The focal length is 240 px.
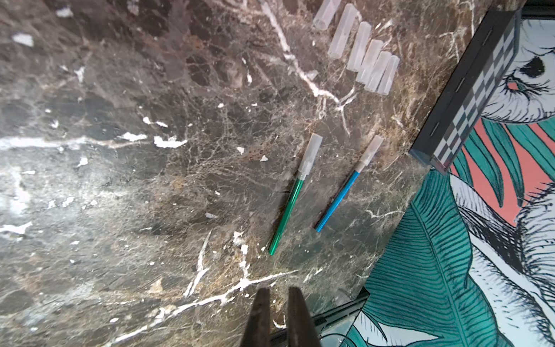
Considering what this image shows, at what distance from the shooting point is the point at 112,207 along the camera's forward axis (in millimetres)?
161

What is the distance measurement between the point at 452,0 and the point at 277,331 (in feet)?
1.700

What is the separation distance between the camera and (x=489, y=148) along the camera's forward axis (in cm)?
53.7

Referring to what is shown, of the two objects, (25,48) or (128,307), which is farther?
(128,307)

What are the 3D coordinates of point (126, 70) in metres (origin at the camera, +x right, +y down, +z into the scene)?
(-0.085, -0.054, 0.133)

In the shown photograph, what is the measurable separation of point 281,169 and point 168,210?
0.109m

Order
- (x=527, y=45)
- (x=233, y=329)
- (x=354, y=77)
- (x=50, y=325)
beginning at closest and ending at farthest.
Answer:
(x=50, y=325) < (x=354, y=77) < (x=233, y=329) < (x=527, y=45)

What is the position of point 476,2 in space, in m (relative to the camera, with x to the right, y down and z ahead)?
(0.295, -0.237, 0.346)

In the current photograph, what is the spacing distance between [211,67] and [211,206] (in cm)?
10.7

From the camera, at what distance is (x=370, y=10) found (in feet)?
0.736

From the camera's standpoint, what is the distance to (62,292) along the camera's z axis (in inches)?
6.51

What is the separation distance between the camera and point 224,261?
0.826 feet

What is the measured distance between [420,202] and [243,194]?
1.812 feet

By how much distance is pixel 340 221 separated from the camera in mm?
374

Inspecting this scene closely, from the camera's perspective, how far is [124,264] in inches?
7.25

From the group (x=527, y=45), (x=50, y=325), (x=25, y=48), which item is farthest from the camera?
(x=527, y=45)

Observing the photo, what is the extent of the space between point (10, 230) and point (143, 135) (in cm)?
8.3

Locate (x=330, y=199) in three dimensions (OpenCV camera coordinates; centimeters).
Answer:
(7.3, 3.3, 33.1)

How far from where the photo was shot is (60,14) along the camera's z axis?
109mm

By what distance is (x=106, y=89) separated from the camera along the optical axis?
0.131 meters

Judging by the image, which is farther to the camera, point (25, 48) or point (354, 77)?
point (354, 77)

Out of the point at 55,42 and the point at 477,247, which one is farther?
the point at 477,247

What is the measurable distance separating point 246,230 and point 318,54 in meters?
0.174
